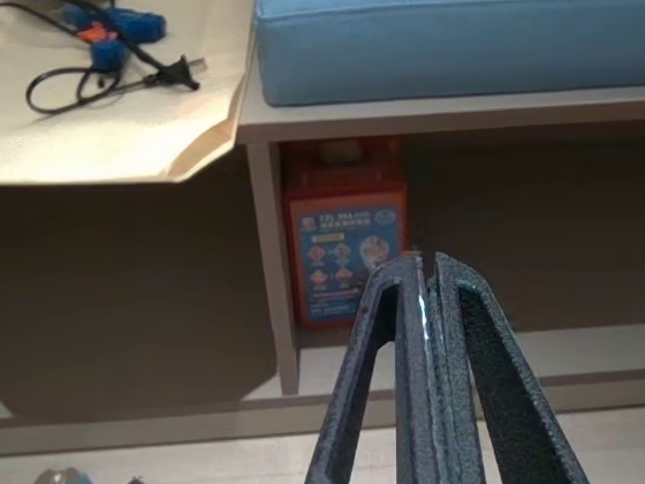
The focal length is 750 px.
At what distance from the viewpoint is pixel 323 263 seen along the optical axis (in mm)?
869

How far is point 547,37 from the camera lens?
62.3cm

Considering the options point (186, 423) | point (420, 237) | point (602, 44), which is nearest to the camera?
point (602, 44)

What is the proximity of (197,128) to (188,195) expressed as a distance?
1.821ft

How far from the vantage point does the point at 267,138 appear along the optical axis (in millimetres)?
645

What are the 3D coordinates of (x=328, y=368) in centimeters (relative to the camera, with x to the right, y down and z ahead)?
(0.9, 14.8, 87.4)

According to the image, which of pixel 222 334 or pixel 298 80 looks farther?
pixel 222 334

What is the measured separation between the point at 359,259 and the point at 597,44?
1.157 ft

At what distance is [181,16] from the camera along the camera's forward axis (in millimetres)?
794

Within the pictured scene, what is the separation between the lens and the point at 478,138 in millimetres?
1210

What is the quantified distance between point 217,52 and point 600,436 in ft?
2.012

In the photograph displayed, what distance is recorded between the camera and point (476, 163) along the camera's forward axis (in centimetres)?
118.5

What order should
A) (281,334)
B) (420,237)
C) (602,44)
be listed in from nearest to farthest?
(602,44), (281,334), (420,237)

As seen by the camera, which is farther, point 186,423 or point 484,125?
point 186,423

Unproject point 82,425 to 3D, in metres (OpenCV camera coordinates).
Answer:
(-0.275, 0.211, 0.860)

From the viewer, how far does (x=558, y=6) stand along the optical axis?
0.611 meters

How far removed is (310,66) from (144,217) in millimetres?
563

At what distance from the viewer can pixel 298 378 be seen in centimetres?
86.5

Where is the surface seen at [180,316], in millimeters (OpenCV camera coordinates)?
(-180, 95, 964)

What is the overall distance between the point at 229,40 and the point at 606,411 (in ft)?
2.022

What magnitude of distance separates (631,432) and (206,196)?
68.2 centimetres

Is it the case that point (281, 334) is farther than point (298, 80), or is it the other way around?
point (281, 334)

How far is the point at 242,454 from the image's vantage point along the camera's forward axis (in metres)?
0.881
